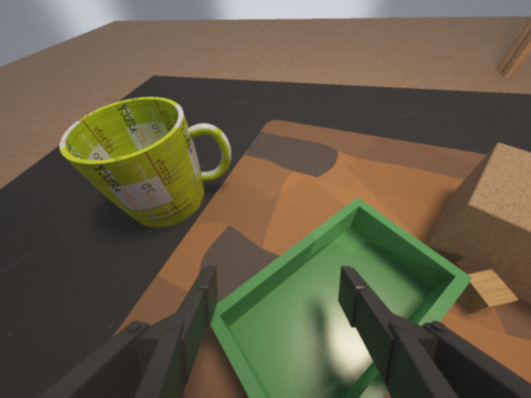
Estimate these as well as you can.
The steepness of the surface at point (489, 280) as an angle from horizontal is 0 degrees.
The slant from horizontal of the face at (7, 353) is 0 degrees.
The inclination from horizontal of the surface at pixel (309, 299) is 0 degrees.
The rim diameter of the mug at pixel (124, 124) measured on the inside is 9.0 cm.
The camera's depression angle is 50 degrees.
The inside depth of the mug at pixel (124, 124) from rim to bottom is 9.3 cm.
